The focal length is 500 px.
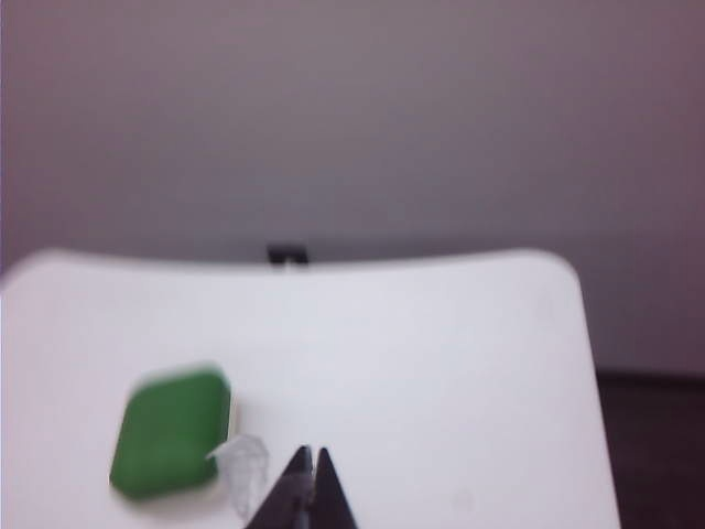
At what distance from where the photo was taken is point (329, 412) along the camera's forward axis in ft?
1.49

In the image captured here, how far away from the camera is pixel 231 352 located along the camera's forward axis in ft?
1.73

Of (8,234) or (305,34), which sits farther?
(8,234)

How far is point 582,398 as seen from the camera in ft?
1.38

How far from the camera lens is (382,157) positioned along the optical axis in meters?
0.85

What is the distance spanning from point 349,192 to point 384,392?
53.1 cm

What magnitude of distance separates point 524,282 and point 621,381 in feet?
3.10

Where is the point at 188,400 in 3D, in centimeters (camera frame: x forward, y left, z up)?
(42.2, 14.3, -11.5)

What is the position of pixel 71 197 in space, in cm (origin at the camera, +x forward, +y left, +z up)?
(111.9, 63.9, 14.5)

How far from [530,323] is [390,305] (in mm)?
142

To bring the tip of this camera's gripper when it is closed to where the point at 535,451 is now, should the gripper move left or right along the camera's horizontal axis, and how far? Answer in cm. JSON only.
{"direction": "right", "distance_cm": 14.8}

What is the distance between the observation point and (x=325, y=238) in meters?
1.02

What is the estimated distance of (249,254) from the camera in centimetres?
111.7

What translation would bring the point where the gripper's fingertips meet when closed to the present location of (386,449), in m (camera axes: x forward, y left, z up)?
(0.323, -0.032, -0.118)

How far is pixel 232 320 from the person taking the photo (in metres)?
0.56

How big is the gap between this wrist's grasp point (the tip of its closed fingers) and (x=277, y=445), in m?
0.37

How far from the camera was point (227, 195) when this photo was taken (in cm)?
100.6

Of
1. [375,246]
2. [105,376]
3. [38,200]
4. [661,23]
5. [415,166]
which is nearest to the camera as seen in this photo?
[105,376]

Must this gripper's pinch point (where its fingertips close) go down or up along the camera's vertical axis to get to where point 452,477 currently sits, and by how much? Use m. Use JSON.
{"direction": "down", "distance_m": 0.130}

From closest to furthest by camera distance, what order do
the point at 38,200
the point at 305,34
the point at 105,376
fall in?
1. the point at 105,376
2. the point at 305,34
3. the point at 38,200

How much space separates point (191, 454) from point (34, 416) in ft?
0.78

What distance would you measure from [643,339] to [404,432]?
0.84 meters

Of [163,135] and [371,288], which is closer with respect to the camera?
[371,288]

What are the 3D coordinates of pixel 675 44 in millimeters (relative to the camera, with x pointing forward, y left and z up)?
(636, -402, 277)

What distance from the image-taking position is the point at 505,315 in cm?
49.9

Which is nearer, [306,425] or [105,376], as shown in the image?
[306,425]

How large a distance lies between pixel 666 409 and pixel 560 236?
67.4 cm
